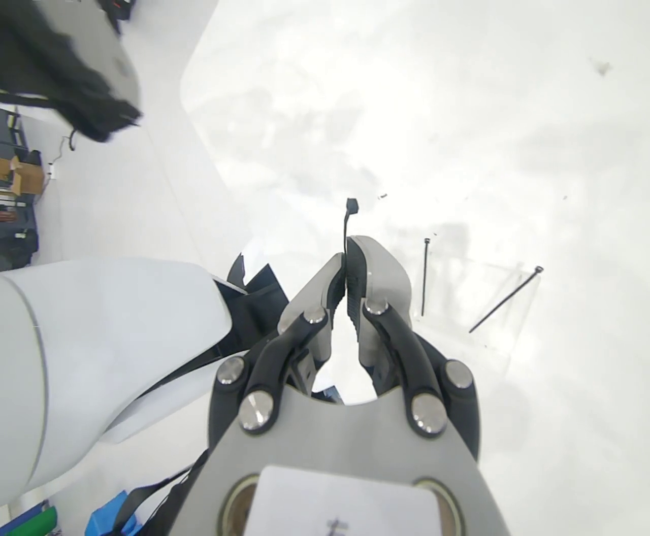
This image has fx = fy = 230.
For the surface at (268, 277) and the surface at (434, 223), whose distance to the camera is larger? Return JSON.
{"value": "surface at (268, 277)"}
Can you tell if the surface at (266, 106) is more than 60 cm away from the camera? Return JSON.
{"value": false}
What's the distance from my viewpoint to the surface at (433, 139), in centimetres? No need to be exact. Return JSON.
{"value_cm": 25}
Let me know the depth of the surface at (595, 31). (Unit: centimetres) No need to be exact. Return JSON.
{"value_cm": 19}
